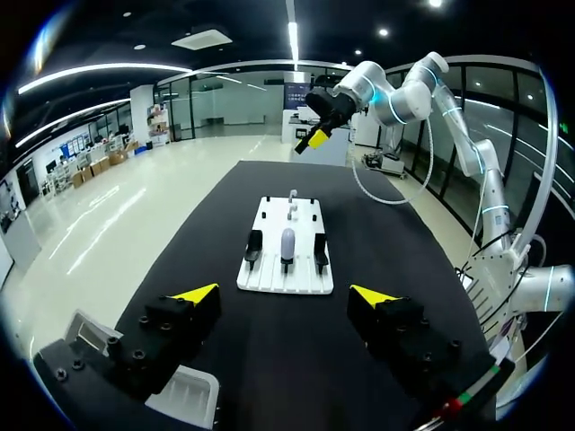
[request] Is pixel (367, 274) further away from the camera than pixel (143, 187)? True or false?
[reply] False
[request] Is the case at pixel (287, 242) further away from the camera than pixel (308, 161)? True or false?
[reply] False
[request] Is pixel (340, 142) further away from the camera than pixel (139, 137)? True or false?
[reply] False
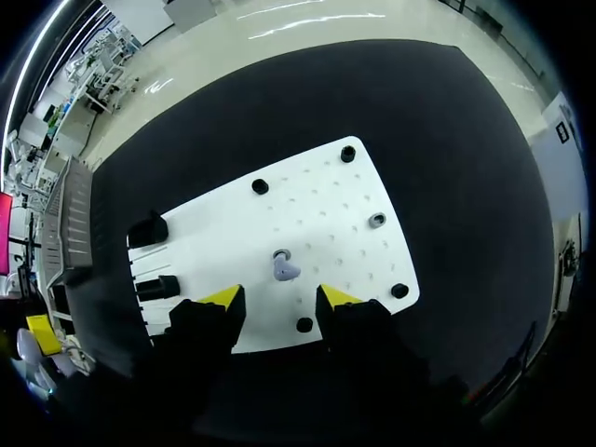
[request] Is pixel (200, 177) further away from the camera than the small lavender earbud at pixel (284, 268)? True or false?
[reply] True
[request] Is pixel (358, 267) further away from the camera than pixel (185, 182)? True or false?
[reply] False
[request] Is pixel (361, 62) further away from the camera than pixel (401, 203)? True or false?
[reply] True
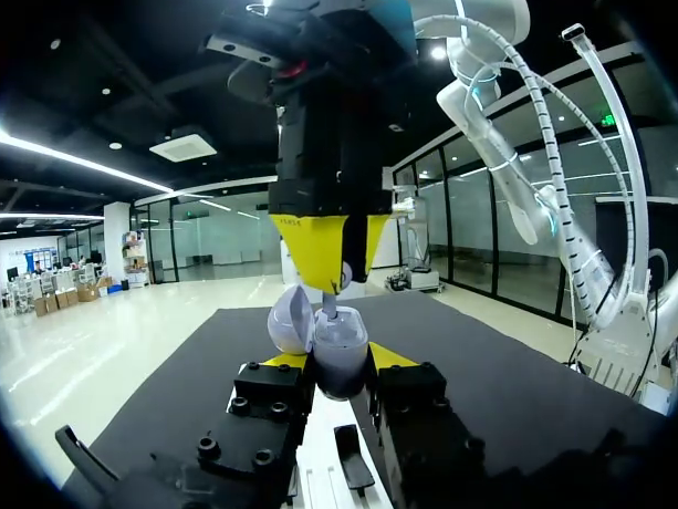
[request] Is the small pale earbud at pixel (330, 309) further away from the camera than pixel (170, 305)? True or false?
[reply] False
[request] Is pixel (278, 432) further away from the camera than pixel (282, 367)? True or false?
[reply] False
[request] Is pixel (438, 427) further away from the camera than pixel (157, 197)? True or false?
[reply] False
